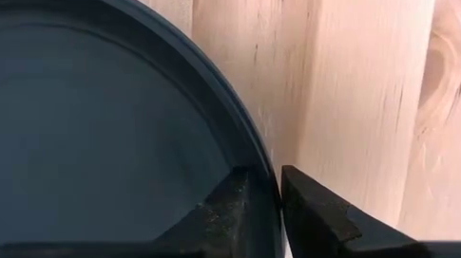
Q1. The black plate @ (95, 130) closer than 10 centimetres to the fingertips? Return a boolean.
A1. True

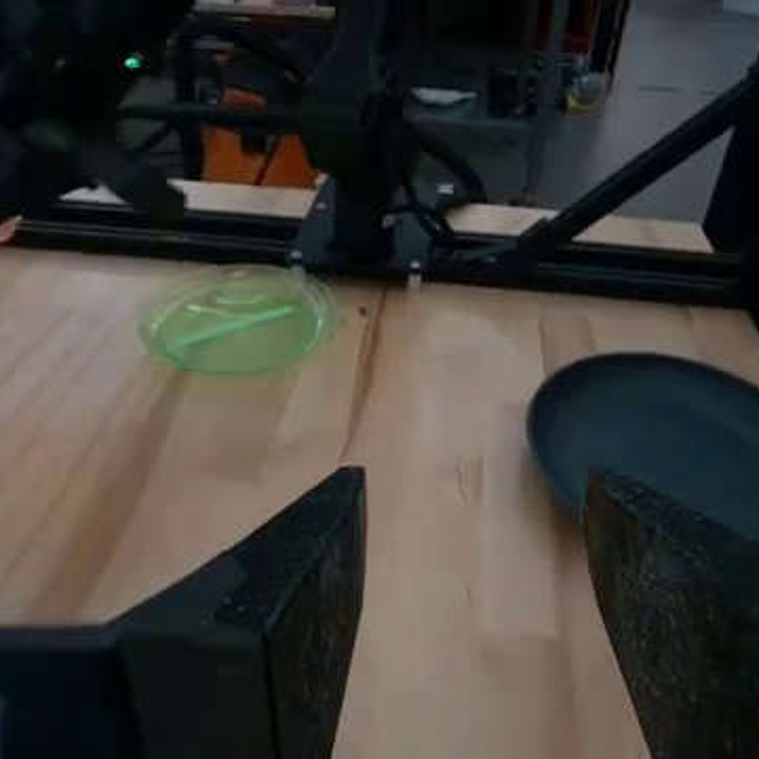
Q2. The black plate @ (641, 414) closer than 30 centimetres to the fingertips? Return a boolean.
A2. False

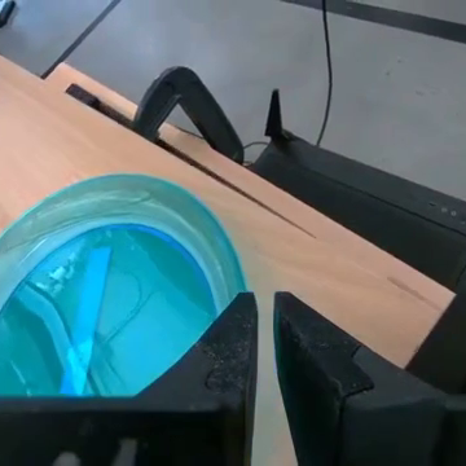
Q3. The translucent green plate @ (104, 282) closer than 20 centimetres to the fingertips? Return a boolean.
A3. True

